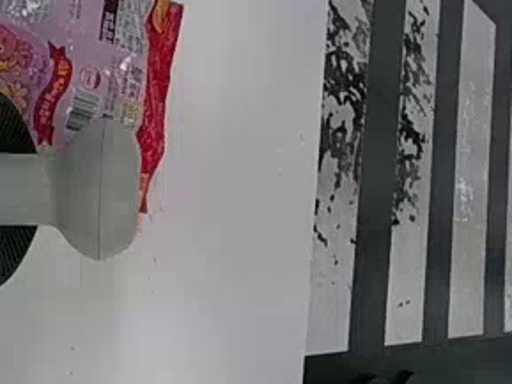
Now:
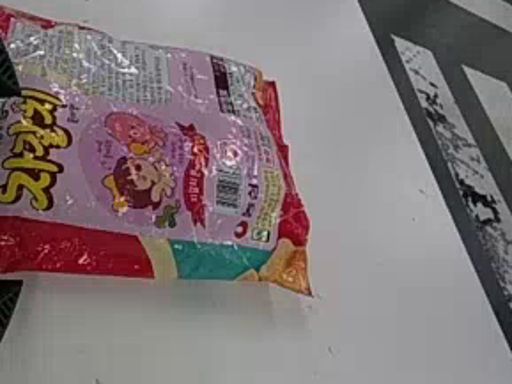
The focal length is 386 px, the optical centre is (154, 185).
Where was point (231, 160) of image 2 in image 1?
[91, 89]
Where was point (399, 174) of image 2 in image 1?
[287, 118]
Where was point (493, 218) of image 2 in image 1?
[415, 155]
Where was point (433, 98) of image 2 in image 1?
[419, 24]
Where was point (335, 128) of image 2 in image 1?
[242, 62]
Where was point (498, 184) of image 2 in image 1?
[434, 127]
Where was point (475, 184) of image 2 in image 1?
[416, 121]
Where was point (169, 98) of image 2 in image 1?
[48, 13]
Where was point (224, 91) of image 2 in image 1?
[110, 14]
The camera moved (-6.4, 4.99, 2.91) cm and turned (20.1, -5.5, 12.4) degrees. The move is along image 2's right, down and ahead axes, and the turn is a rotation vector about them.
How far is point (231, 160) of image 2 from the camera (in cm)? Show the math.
Match in image 1: (91, 89)
Lens distortion: small
Without the rotation = (91, 89) rotated by (-20.1, 5.5, -12.4) degrees = (125, 237)
Shift in x = 125 − 231 = -106 px
Pixels from centre = 125 − 154 = -29 px
Depth = (focal length × move right − pixels from centre × move ahead) / shift = (386 × (-6.4) − (-29) × 2.91) / (-106) = (-2470.4 − (-84.39)) / (-106) = -2386.01 / (-106) = 22.5 cm
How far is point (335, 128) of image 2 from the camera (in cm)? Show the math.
Match in image 1: (242, 62)
Lens distortion: small
Without the rotation = (242, 62) rotated by (-20.1, 5.5, -12.4) degrees = (262, 180)
Shift in x = 262 − 335 = -73 px
Pixels from centre = 262 − 154 = 108 px
Depth = (focal length × move right − pixels from centre × move ahead) / shift = (386 × (-6.4) − 108 × 2.91) / (-73) = (-2470.4 − 314.28) / (-73) = -2784.68 / (-73) = 38.1 cm
